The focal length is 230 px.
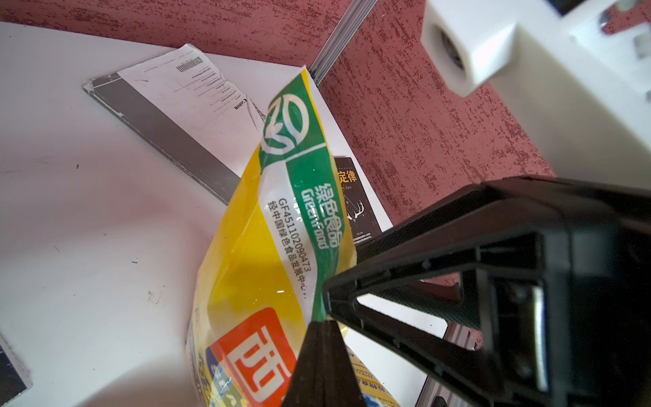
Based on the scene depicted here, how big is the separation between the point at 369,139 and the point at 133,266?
0.55m

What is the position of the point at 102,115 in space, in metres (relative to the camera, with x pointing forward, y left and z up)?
(0.288, 0.278, 0.102)

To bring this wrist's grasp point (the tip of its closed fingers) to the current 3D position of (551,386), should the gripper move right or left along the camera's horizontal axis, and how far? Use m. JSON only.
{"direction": "right", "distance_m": 0.061}

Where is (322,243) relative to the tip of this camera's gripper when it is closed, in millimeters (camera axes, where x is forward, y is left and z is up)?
(22, 1, 30)

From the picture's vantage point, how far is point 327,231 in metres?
0.12

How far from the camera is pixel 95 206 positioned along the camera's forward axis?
25.0cm

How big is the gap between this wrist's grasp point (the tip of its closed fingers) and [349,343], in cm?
32.4

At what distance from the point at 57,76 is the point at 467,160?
0.67 metres

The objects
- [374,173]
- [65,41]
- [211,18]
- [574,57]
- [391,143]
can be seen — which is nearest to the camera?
[574,57]

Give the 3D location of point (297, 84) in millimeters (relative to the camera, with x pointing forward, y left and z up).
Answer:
(121, 14, 58)

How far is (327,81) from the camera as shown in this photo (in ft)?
2.19

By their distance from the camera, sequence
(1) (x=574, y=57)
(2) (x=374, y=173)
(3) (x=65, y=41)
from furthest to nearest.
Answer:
(2) (x=374, y=173)
(3) (x=65, y=41)
(1) (x=574, y=57)

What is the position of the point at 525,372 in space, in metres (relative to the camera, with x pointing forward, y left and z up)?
(0.066, -0.059, -0.046)

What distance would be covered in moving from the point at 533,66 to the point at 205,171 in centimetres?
35.0

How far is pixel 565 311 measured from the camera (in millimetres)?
58

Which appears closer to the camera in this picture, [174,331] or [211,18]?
[174,331]

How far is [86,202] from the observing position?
24.6 centimetres

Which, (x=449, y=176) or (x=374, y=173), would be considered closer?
(x=449, y=176)

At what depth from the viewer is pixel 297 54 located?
0.58 meters

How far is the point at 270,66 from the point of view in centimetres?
52.6

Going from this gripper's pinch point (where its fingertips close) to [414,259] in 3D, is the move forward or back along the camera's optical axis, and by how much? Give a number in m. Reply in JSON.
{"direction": "back", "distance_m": 0.017}

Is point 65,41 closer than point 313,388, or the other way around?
point 313,388

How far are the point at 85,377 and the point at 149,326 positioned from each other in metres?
0.05

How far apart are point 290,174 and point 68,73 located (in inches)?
14.65

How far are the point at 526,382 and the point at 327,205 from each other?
3.45 inches

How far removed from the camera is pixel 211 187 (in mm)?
327

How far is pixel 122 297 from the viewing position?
0.769ft
